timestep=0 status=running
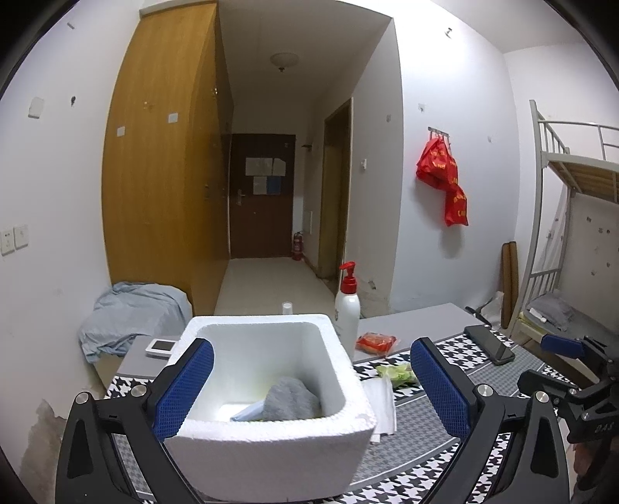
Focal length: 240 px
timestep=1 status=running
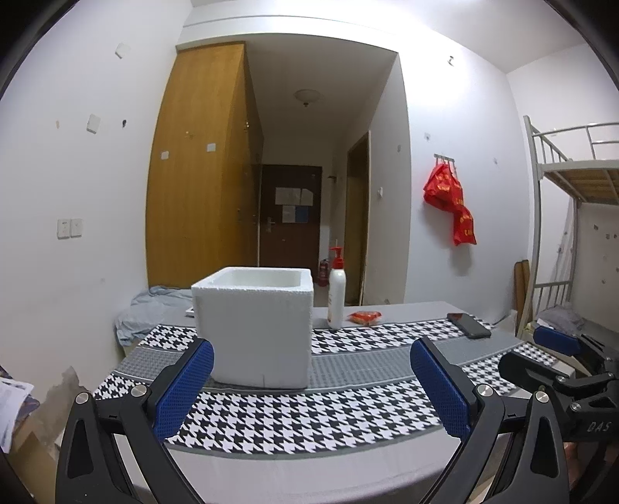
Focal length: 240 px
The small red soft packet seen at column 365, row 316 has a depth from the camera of 0.60 m.
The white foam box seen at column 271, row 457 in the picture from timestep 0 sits 0.13 m from the camera.
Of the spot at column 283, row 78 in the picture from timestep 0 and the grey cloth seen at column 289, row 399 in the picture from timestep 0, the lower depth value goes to the grey cloth seen at column 289, row 399 in the picture from timestep 0.
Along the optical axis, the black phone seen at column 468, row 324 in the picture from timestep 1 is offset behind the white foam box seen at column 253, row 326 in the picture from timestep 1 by 0.23 m.
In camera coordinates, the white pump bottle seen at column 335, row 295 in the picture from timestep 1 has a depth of 0.56 m.
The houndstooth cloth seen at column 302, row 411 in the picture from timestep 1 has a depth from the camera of 0.29 m.
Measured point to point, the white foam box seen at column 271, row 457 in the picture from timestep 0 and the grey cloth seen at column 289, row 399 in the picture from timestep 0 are 0.12 m apart.
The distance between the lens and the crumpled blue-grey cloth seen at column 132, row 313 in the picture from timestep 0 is 0.95 m.
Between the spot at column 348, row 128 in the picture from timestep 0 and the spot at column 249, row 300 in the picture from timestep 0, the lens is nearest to the spot at column 348, row 128 in the picture from timestep 0.
